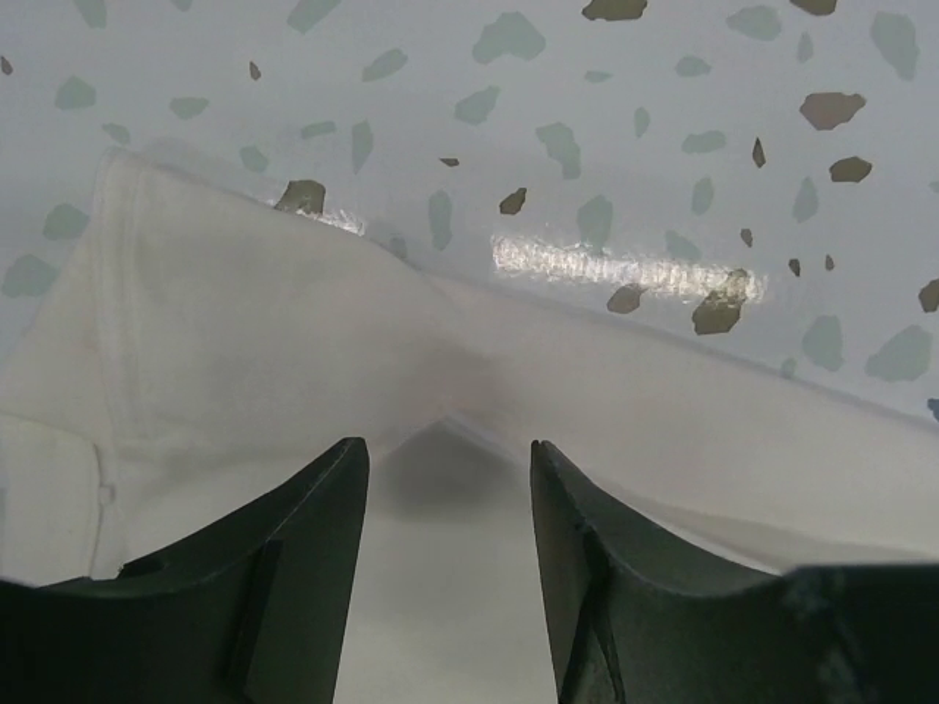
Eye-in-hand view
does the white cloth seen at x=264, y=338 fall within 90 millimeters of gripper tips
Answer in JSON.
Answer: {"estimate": true}
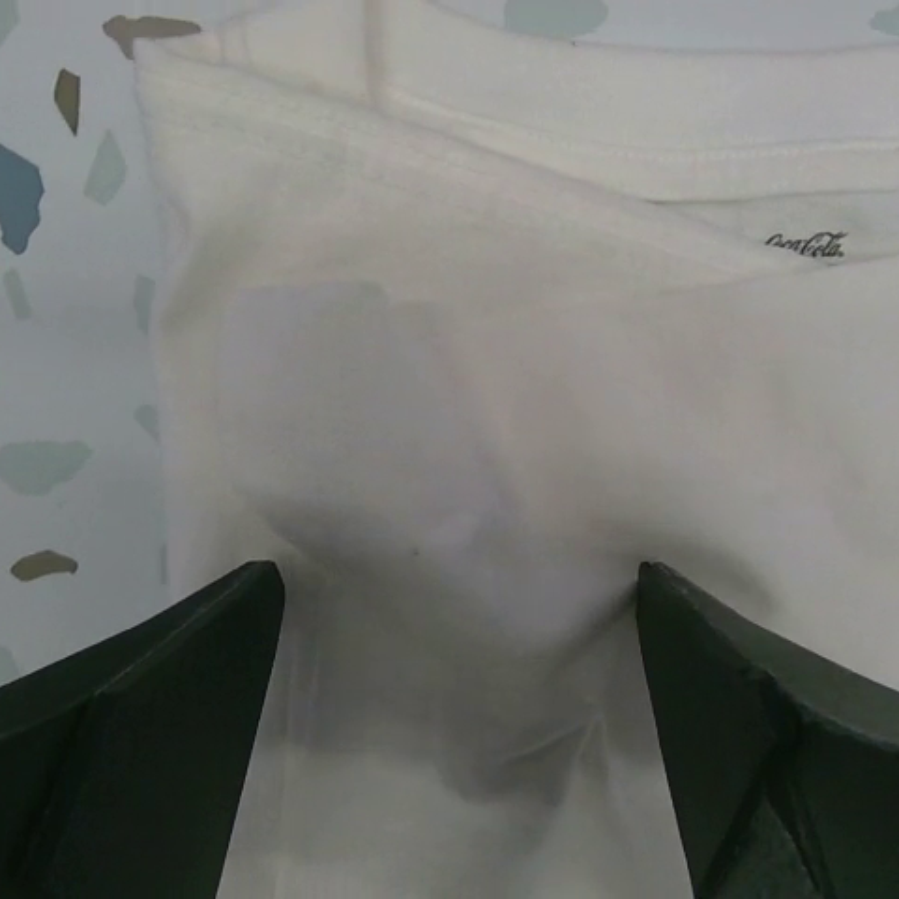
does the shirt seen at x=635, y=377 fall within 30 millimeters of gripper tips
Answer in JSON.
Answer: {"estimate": false}
